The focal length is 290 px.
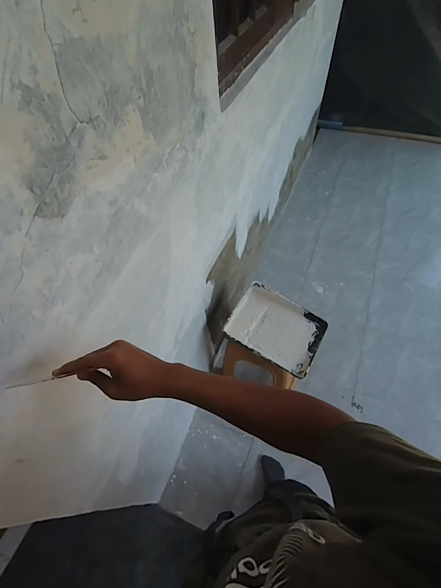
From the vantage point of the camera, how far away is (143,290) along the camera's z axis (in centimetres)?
66.1

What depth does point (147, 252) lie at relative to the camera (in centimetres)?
62.6

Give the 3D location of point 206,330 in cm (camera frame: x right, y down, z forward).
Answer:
(-6.0, 15.4, 122.9)

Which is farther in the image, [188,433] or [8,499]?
[188,433]

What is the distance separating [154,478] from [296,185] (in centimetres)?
205.3

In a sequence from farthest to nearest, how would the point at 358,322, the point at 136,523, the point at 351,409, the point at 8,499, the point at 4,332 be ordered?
the point at 358,322
the point at 351,409
the point at 136,523
the point at 8,499
the point at 4,332

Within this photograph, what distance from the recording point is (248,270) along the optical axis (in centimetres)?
163.9

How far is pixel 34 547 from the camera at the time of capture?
120.4 centimetres

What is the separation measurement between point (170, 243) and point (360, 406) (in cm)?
122.4

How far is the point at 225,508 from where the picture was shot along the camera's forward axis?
4.063 ft

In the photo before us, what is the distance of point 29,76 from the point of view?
0.997 ft

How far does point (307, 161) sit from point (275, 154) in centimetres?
108.4

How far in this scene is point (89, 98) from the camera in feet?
1.237

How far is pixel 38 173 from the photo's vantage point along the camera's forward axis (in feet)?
1.131

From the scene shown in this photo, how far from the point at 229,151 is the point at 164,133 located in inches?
15.02

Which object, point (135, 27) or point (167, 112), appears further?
point (167, 112)

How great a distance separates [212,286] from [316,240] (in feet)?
3.640

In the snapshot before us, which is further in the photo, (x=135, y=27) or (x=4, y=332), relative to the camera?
(x=135, y=27)

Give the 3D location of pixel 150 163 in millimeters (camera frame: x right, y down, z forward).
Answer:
(-127, -238, 537)

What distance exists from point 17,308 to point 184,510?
1.213 meters

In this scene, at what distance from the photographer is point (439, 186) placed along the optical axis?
214.0cm

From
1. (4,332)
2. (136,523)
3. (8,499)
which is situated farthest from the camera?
(136,523)

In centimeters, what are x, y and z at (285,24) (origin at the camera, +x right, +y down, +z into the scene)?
(22.8, -94.1, 103.1)
